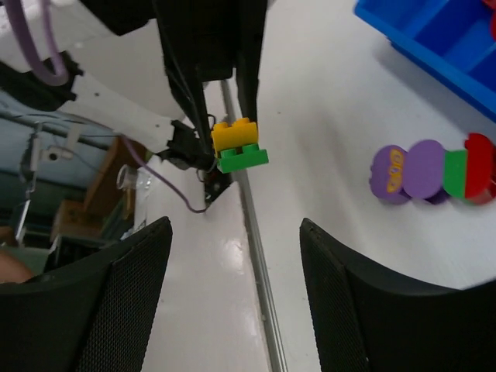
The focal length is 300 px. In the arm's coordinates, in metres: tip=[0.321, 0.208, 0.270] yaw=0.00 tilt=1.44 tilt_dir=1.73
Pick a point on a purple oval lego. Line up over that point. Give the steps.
Purple oval lego: pixel (388, 164)
Spot straight below the gripper: (445, 284)
Error right in the image ≈ -0.012 m
Error up in the image ≈ 0.128 m
Image right, in the arm's axes = (cos(yaw), sin(yaw)) = (cos(0.00), sin(0.00)) = (1.000, 0.000)
Image up, in the arm's axes = (-sin(yaw), cos(yaw)) = (0.000, 1.000)
Move = error right × image right + error up × image up = -0.012 × (1.000, 0.000) + 0.128 × (0.000, 1.000) = (-0.012, 0.128) m
Target = tip + move = (0.321, 0.208) + (-0.012, 0.128) = (0.309, 0.336) m
Distance to move = √((-0.012)² + 0.128²) = 0.129 m
Lined up before the move (within 0.02 m)? 0.129 ≥ 0.02, so no
